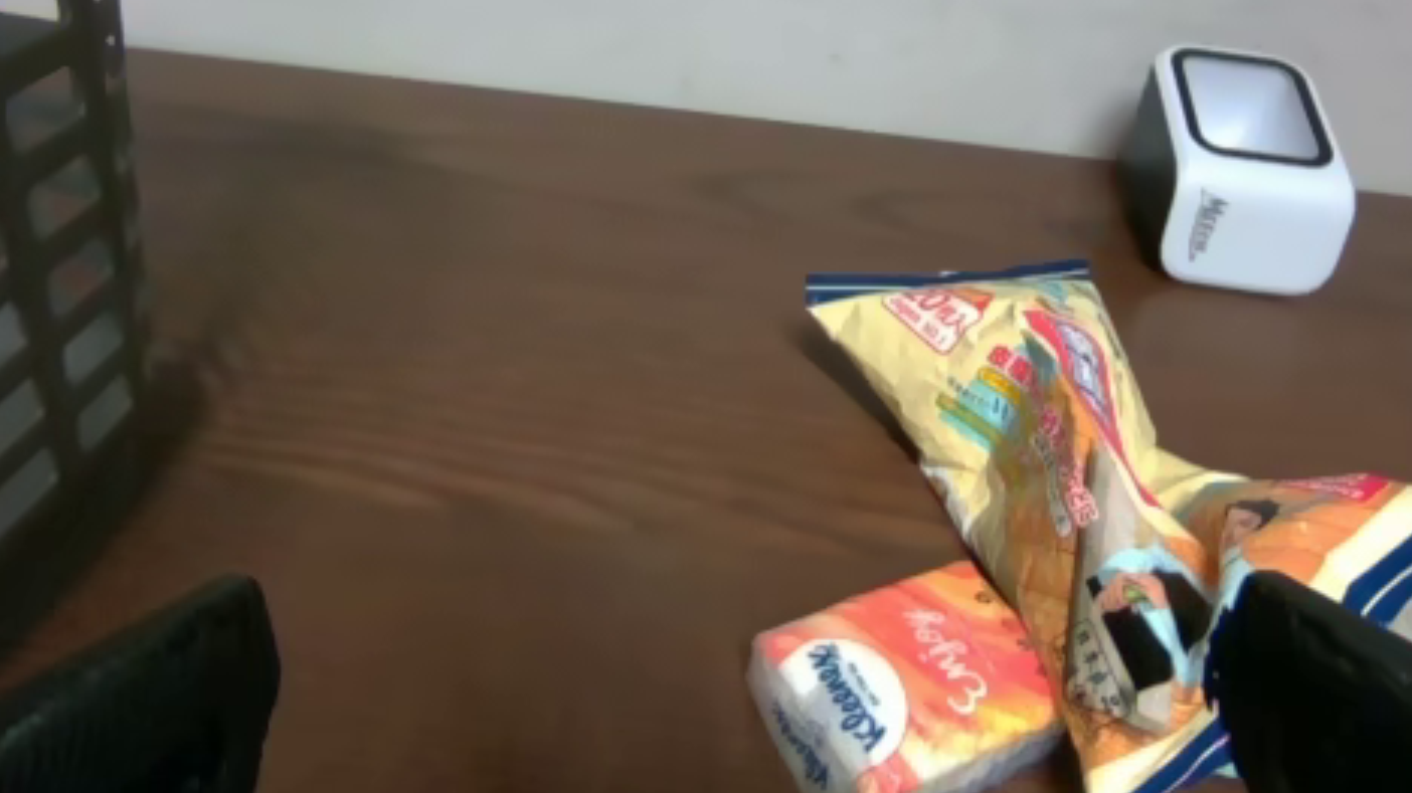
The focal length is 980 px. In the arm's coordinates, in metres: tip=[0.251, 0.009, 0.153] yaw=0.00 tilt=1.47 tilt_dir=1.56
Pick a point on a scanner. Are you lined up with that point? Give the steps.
Scanner: pixel (1247, 170)
Spot straight below the gripper: below the picture
Gap right in the picture ≈ 0.253 m
Gap up in the picture ≈ 0.358 m
Picture right, in the arm's axes = (cos(yaw), sin(yaw)) = (cos(0.00), sin(0.00)) = (1.000, 0.000)
Picture up, in the arm's axes = (-sin(yaw), cos(yaw)) = (0.000, 1.000)
Move = gap right * picture right + gap up * picture up = 0.253 * (1.000, 0.000) + 0.358 * (0.000, 1.000) = (0.253, 0.358) m
Target = tip + move = (0.251, 0.009) + (0.253, 0.358) = (0.504, 0.367) m
Length of the move = sqrt(0.253^2 + 0.358^2) = 0.438 m
Lined up (within 0.02 m)? 0.438 >= 0.02, so no
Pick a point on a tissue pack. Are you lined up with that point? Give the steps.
Tissue pack: pixel (927, 682)
Spot straight below the gripper: below the picture
Gap right in the picture ≈ 0.063 m
Gap up in the picture ≈ 0.091 m
Picture right, in the arm's axes = (cos(yaw), sin(yaw)) = (cos(0.00), sin(0.00)) = (1.000, 0.000)
Picture up, in the arm's axes = (-sin(yaw), cos(yaw)) = (0.000, 1.000)
Move = gap right * picture right + gap up * picture up = 0.063 * (1.000, 0.000) + 0.091 * (0.000, 1.000) = (0.063, 0.091) m
Target = tip + move = (0.251, 0.009) + (0.063, 0.091) = (0.314, 0.100) m
Length of the move = sqrt(0.063^2 + 0.091^2) = 0.111 m
Lined up (within 0.02 m)? 0.111 >= 0.02, so no
